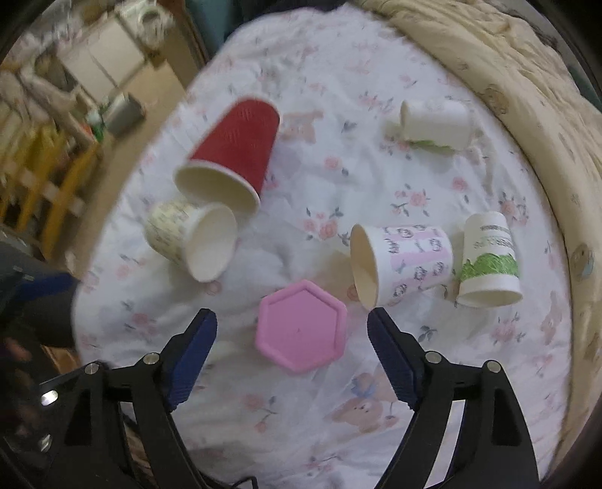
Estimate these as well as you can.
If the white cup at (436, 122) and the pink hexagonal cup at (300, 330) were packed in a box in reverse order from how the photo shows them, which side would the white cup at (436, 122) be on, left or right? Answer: left
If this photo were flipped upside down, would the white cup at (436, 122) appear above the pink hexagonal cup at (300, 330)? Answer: no
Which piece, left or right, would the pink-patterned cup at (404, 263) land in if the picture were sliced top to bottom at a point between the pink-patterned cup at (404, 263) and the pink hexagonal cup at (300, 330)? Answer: right
